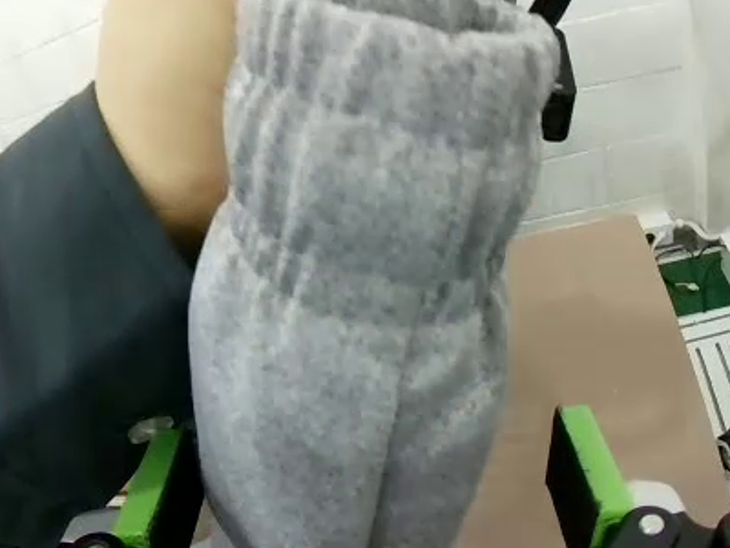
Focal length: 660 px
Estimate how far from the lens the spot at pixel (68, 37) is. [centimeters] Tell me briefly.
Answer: The distance from the camera to the spot at pixel (68, 37) is 166.5 cm.
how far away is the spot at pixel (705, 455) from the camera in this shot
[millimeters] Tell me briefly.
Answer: The camera is separated from the spot at pixel (705, 455) by 537 mm.
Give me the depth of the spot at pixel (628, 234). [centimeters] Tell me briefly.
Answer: The spot at pixel (628, 234) is at a depth of 81.2 cm.
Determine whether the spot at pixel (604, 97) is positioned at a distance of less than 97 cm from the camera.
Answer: No
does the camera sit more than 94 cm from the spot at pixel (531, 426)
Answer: No
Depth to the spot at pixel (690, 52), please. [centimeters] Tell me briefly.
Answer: The range from the camera to the spot at pixel (690, 52) is 151.0 cm.
